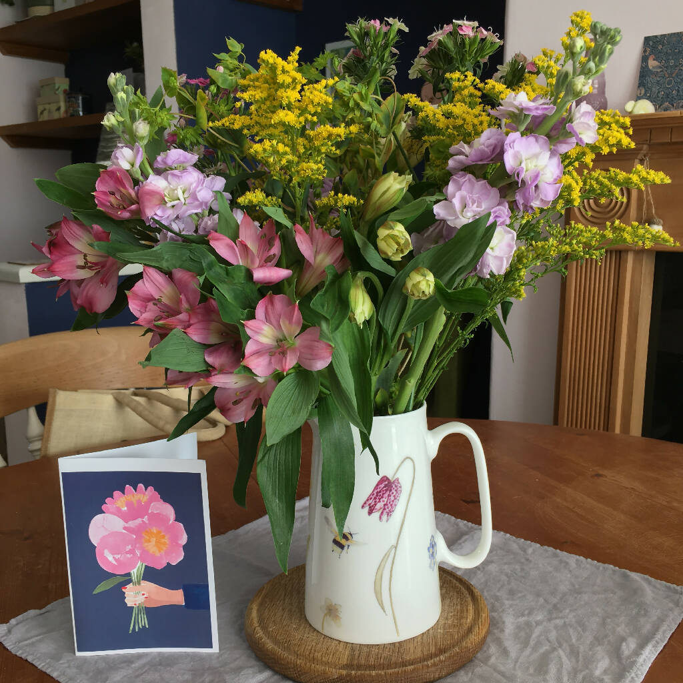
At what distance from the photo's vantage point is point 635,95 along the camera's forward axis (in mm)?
2148

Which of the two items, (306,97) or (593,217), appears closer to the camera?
(306,97)

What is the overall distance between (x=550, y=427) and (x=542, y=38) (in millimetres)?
1616

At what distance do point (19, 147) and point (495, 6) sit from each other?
8.95 ft

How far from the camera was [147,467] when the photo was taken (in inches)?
22.8

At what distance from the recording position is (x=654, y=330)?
240cm

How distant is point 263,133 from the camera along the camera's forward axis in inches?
19.4

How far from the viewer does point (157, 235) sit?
54 centimetres

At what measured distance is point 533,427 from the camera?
1176 millimetres

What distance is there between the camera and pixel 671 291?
2.37 meters

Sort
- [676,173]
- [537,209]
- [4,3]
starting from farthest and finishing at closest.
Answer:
1. [4,3]
2. [676,173]
3. [537,209]

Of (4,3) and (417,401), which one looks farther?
(4,3)

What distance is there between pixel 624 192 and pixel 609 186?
6.06 feet

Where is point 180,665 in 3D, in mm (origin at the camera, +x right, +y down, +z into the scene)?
(-135, 271, 598)

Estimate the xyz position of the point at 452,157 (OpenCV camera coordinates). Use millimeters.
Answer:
(79, -130, 506)

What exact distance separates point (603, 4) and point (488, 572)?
1992mm

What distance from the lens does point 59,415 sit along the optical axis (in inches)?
44.4

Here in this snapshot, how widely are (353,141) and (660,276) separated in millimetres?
2080

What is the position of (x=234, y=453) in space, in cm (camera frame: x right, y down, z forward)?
(-16, 17, 106)

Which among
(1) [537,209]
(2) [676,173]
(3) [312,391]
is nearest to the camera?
(3) [312,391]

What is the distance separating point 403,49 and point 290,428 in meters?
3.02

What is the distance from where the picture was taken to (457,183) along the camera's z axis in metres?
0.47

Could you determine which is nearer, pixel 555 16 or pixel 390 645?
pixel 390 645
